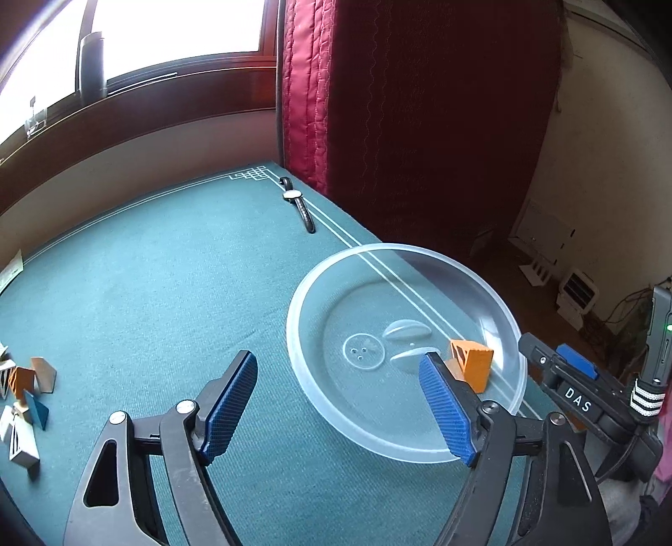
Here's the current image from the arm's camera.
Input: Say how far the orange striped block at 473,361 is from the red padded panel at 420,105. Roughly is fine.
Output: 47cm
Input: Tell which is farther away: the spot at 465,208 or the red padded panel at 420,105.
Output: the spot at 465,208
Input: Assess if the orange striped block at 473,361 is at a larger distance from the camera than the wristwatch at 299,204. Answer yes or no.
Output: no
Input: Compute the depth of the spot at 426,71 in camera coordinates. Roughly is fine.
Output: 35cm
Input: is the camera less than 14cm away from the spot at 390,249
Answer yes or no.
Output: no
